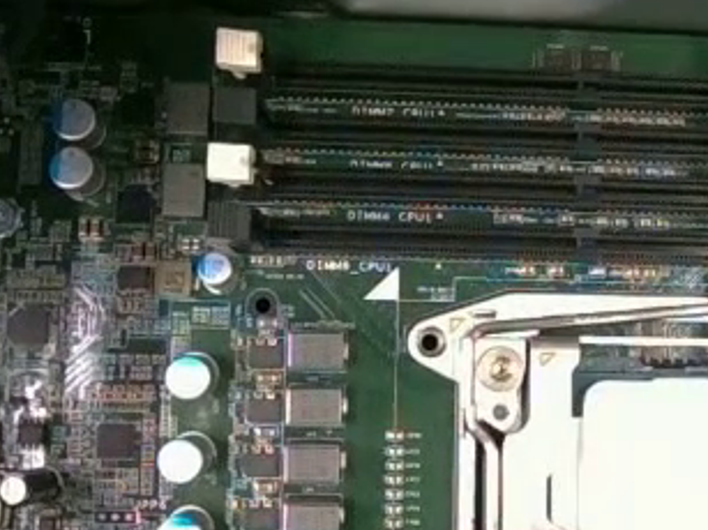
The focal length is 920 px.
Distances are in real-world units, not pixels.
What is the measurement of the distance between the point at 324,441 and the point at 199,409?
0.081 ft

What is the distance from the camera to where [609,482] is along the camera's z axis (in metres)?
0.162

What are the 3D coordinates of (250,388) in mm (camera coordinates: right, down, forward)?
(-19, 23, 174)

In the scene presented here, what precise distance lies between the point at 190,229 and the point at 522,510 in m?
0.082

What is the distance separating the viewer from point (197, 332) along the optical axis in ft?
0.576

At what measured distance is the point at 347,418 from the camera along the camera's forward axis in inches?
6.80

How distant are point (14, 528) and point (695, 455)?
0.126 metres

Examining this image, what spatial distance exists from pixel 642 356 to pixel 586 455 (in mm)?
22

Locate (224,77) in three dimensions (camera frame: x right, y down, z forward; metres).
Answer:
(-0.022, -0.033, 0.166)

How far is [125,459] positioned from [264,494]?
0.026 m

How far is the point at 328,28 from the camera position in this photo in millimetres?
181

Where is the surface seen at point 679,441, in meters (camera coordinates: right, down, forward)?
(0.060, 0.033, 0.162)

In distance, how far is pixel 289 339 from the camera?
0.169m

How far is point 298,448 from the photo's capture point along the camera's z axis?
166 millimetres

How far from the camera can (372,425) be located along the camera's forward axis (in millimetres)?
172

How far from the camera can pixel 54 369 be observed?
17.6 centimetres

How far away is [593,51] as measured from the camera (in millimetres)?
179
